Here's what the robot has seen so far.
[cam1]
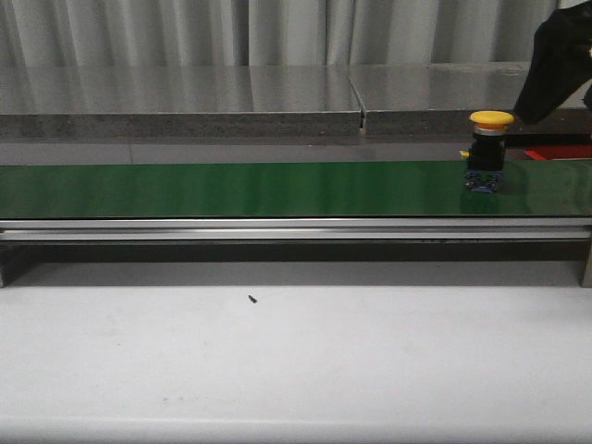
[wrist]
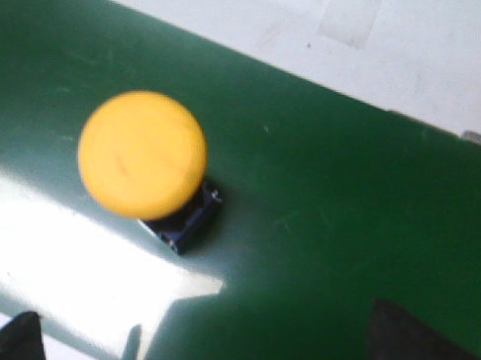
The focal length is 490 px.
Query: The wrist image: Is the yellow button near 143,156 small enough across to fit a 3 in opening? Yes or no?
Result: yes
